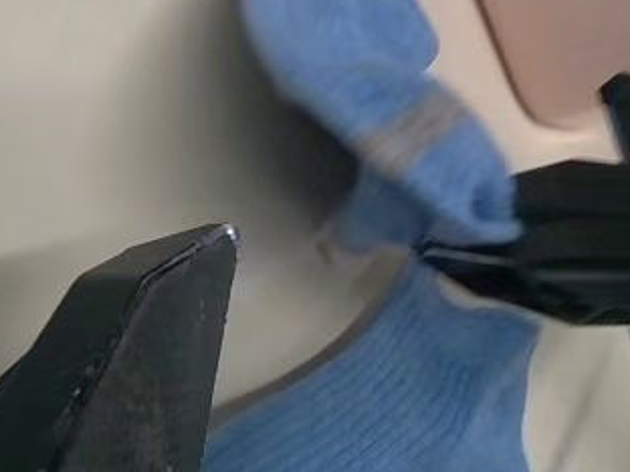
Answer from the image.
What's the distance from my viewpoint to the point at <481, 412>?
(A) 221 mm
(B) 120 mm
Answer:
A
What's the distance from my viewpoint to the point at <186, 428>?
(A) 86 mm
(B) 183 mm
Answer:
A
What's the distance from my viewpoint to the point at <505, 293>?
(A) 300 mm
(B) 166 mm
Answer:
B
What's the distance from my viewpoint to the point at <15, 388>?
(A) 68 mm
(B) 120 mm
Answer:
A
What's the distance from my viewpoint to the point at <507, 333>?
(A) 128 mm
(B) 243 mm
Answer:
B
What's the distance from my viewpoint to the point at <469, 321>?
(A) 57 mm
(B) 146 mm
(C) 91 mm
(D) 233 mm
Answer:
D
